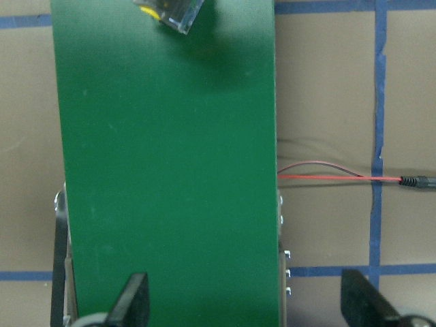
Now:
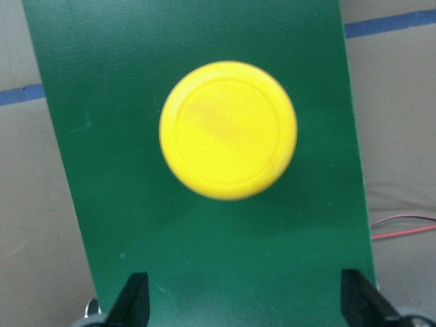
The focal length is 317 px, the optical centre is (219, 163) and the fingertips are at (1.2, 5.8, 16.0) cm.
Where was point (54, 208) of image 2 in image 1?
[45, 117]
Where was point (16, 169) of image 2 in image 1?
[21, 81]
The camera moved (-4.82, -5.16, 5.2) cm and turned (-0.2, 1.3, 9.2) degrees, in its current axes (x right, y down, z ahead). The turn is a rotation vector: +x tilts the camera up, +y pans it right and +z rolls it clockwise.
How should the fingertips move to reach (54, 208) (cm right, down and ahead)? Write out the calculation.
Match in image 1: (45, 117)
Lens distortion: small
Without the rotation = (45, 117) rotated by (0.2, -1.3, -9.2) degrees = (30, 145)
Shift in y = 145 − 208 = -63 px
Pixels from centre = 145 − 163 = -18 px
Depth = (focal length × move down − pixels from centre × move ahead) ÷ shift = (317 × (-5.16) − (-18) × 5.2) ÷ (-63) = (-1635.72 − (-93.6)) ÷ (-63) = -1542.12 ÷ (-63) = 24.5 cm
Right of the camera = (x − centre x) × depth ÷ focal length = (54 − 219) × 24.5 ÷ 317 = -12.8 cm
Down from the camera = (y − centre y) × depth ÷ focal length = (208 − 163) × 24.5 ÷ 317 = 3.5 cm
From the fingertips = (right, down, depth) − fingertips = (-12.8, 3.5, 24.5) − (1.2, 5.8, 16.0) = (-14.0, -2.3, 8.5) cm
If I closed now, would that point be between the fingertips? no
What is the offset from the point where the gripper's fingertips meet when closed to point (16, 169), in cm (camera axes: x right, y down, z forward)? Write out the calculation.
Match in image 1: (21, 81)
Lens distortion: small
Without the rotation = (21, 81) rotated by (0.2, -1.3, -9.2) degrees = (0, 112)
Shift in y = 112 − 169 = -57 px
Pixels from centre = 112 − 163 = -51 px
Depth = (focal length × move down − pixels from centre × move ahead) ÷ shift = (317 × (-5.16) − (-51) × 5.2) ÷ (-57) = (-1635.72 − (-265.2)) ÷ (-57) = -1370.52 ÷ (-57) = 24.0 cm
Right of the camera = (x − centre x) × depth ÷ focal length = (16 − 219) × 24.0 ÷ 317 = -15.4 cm
Down from the camera = (y − centre y) × depth ÷ focal length = (169 − 163) × 24.0 ÷ 317 = 0.5 cm
From the fingertips = (right, down, depth) − fingertips = (-15.4, 0.5, 24.0) − (1.2, 5.8, 16.0) = (-16.6, -5.3, 8.0) cm
If I closed now, would that point be between the fingertips? no
